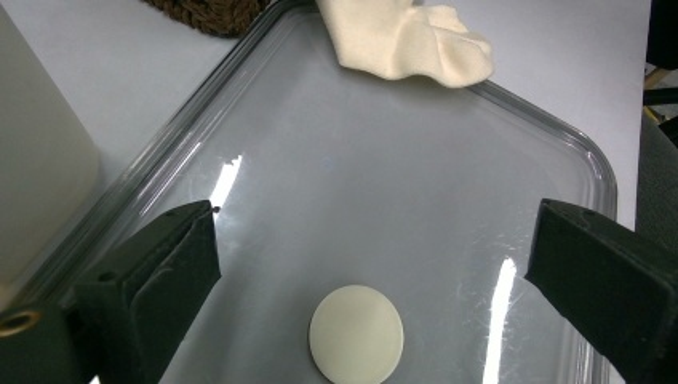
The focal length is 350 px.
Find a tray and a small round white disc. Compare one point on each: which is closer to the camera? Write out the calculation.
Tray: pixel (378, 180), depth ≈ 15.6 cm
Small round white disc: pixel (357, 338), depth ≈ 12.5 cm
Depths: 12.5 < 15.6
Closer: small round white disc
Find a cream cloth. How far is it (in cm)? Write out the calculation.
Pixel: (398, 39)
Opposite edges: (329, 31), (489, 51)
Apparent span = √((489 - 329)² + (51 - 31)²) = 161 px
Actual span ≈ 8.7 cm
Distance from the camera = focal length · actual span / apparent span = 350 · 8.7 / 161 = 18.9 cm
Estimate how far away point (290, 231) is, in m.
0.14
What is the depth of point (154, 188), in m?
0.13
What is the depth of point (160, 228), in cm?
7.4
